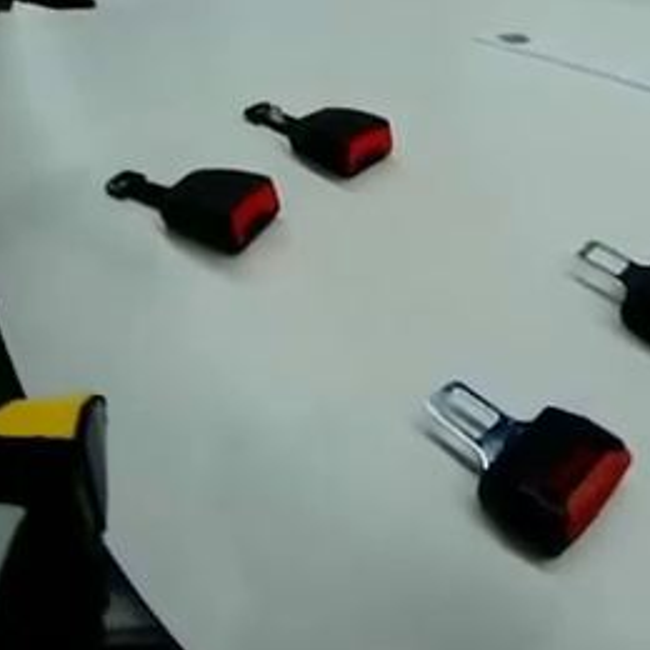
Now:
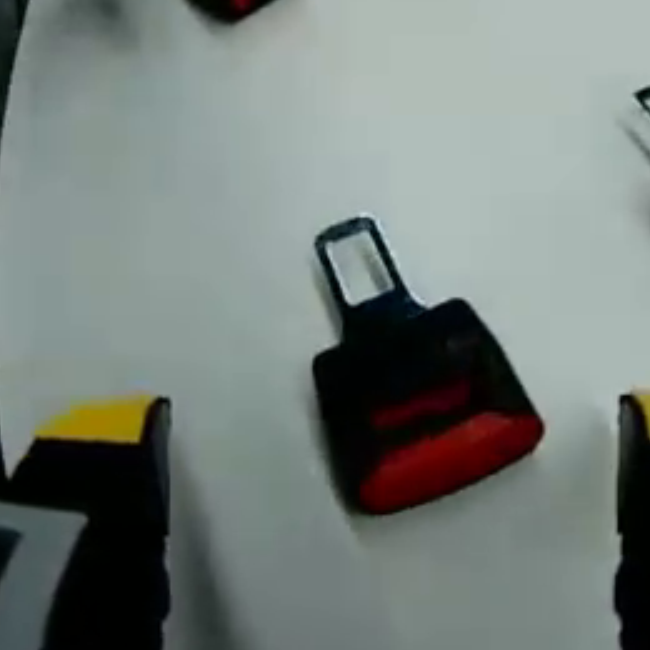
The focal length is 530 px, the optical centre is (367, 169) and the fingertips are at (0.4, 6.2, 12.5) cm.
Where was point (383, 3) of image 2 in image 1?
[352, 222]
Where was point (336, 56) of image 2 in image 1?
[340, 273]
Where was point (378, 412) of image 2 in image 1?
[546, 484]
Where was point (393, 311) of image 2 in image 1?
[510, 429]
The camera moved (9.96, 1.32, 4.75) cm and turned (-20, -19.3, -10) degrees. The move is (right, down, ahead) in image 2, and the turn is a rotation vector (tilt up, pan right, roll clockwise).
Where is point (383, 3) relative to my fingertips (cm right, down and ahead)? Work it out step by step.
Match in image 1: (352, 222)
Lens distortion: small
Without the rotation = (352, 222) rotated by (20, 19.3, 10) degrees = (546, 44)
Shift in x = 546 - 383 = 163 px
Pixels from centre = 546 - 367 = 179 px
Depth = (focal length × move right - pixels from centre × move ahead) / shift = (530 × 9.96 - 179 × 4.75) / 163 = (5278.8 - 850.25) / 163 = 4428.55 / 163 = 27.2 cm
Right of the camera ≈ 0.9 cm
Down from the camera ≈ -8.8 cm
From the fingertips = (right, down, depth) - fingertips = (0.9, -8.8, 27.2) - (0.4, 6.2, 12.5) = (0.5, -15.0, 14.7) cm
Between the fingers? no
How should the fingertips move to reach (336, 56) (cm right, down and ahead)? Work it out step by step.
Match in image 1: (340, 273)
Lens distortion: small
Without the rotation = (340, 273) rotated by (20, 19.3, 10) degrees = (522, 95)
Shift in x = 522 - 336 = 186 px
Pixels from centre = 522 - 367 = 155 px
Depth = (focal length × move right - pixels from centre × move ahead) / shift = (530 × 9.96 - 155 × 4.75) / 186 = (5278.8 - 736.25) / 186 = 4542.55 / 186 = 24.4 cm
Right of the camera = (x - centre x) × depth / focal length = (336 - 367) × 24.4 / 530 = -1.4 cm
Down from the camera = (y - centre y) × depth / focal length = (56 - 169) × 24.4 / 530 = -5.2 cm
From the fingertips = (right, down, depth) - fingertips = (-1.4, -5.2, 24.4) - (0.4, 6.2, 12.5) = (-1.8, -11.4, 11.9) cm
Between the fingers? no
